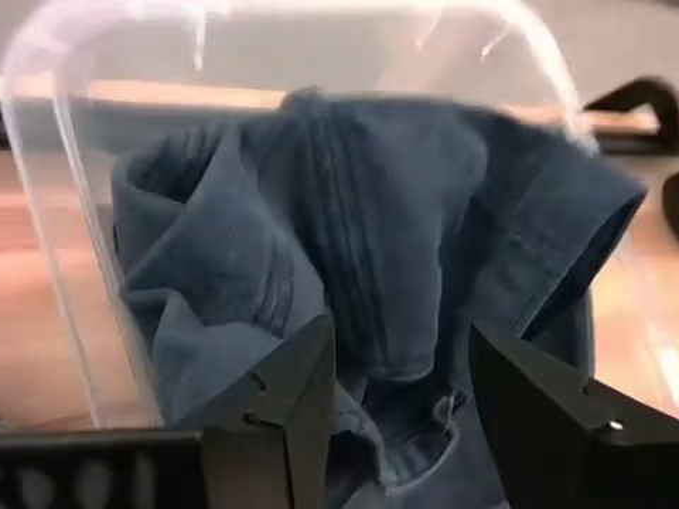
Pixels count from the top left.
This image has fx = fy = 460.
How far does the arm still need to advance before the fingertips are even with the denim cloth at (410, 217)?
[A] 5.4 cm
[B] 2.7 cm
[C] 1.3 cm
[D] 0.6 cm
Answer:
A
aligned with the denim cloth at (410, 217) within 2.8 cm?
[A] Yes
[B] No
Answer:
A
